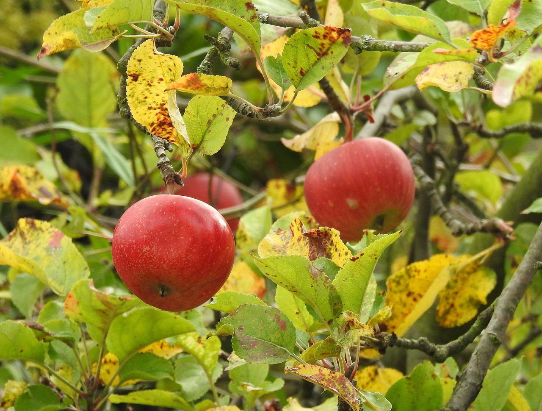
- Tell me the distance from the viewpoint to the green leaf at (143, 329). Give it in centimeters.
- approx. 56.5 cm
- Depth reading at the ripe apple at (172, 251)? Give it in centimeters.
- approx. 49.6 cm
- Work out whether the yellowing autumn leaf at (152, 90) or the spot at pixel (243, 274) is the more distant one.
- the spot at pixel (243, 274)
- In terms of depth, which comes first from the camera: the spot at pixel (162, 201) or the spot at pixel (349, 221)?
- the spot at pixel (162, 201)
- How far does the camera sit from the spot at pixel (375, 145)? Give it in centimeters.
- approx. 63.5 cm
